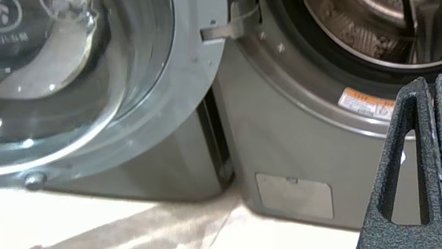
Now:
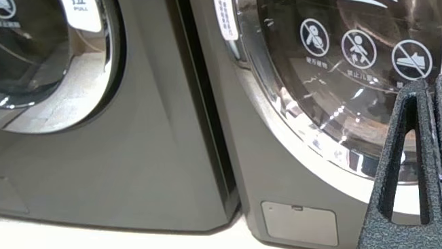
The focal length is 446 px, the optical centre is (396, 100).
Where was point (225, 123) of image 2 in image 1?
[217, 92]
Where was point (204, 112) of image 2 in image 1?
hidden
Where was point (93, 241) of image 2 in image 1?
[84, 209]
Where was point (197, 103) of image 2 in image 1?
hidden
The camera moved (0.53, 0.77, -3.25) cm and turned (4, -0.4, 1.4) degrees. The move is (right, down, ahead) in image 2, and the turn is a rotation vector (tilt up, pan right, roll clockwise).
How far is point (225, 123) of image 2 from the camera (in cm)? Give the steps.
Match in image 1: (217, 92)
Lens distortion: small
Without the rotation = (217, 92) rotated by (-4, 0.4, -1.4) degrees = (221, 127)
Shift in x = 221 - 225 = -4 px, too small to triangulate
Depth by eye ≈ 86.8 cm
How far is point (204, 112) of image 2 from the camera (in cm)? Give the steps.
Match in image 1: hidden, so can't triangulate
Depth by eye ≈ 91.4 cm
